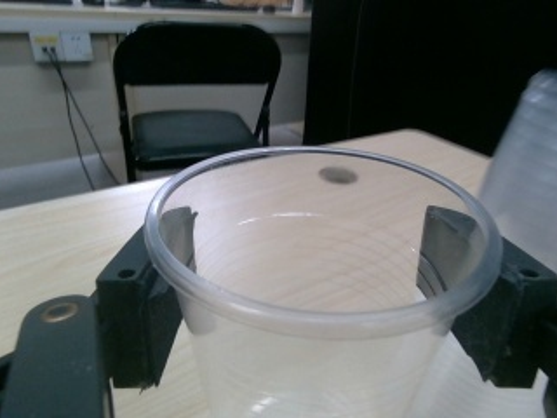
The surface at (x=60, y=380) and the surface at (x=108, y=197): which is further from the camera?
the surface at (x=108, y=197)

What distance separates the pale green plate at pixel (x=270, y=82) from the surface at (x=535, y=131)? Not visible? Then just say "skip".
skip

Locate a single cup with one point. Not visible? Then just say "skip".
(x=310, y=288)

